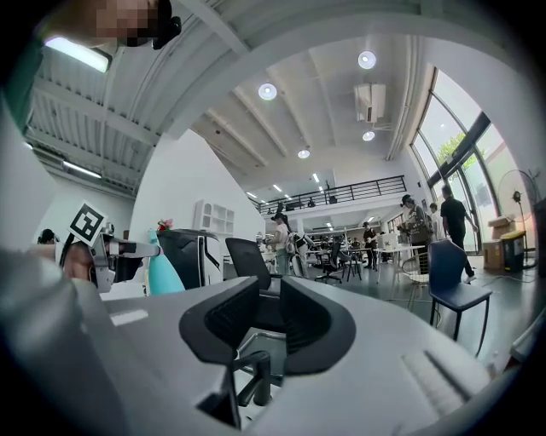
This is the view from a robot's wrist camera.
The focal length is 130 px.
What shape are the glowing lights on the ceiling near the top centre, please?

They are round.

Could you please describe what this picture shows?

This is a fisheye view from a gripper with black fingers over a light-coloured table, in a bright, high-ceilinged workspace with chairs, desks and several people.

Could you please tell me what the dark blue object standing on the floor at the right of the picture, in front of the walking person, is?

It is a chair.

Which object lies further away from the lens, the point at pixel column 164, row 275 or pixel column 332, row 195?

pixel column 332, row 195

